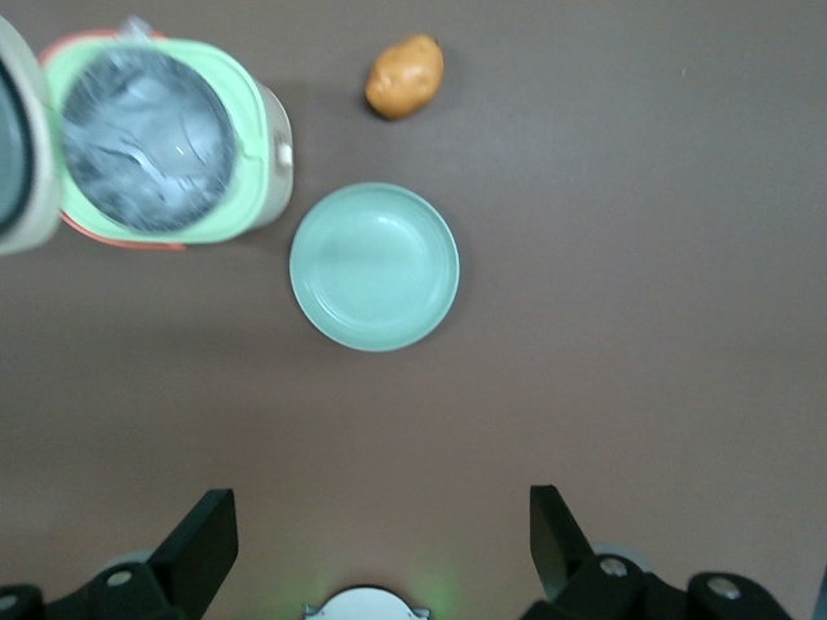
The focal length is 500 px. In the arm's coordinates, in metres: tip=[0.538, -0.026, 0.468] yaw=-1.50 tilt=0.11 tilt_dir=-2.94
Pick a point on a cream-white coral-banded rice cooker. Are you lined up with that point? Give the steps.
Cream-white coral-banded rice cooker: at (155, 144)
Where the gripper would land: (407, 267)
Gap right in the picture ~ -0.193 m
Gap up in the picture ~ 0.129 m
Picture right, in the arm's axes = (cos(yaw), sin(yaw)) = (cos(-1.50), sin(-1.50)) = (0.071, -0.997)
Picture up, in the arm's axes = (-sin(yaw), cos(yaw)) = (0.997, 0.071)
Move = gap right * picture right + gap up * picture up = -0.193 * (0.071, -0.997) + 0.129 * (0.997, 0.071) = (0.115, 0.202) m
New position = tip + move = (0.538, -0.026) + (0.115, 0.202) = (0.653, 0.176) m
Distance to move = sqrt(0.115**2 + 0.202**2) = 0.232 m
Lined up (within 0.02 m)? 0.232 >= 0.02, so no
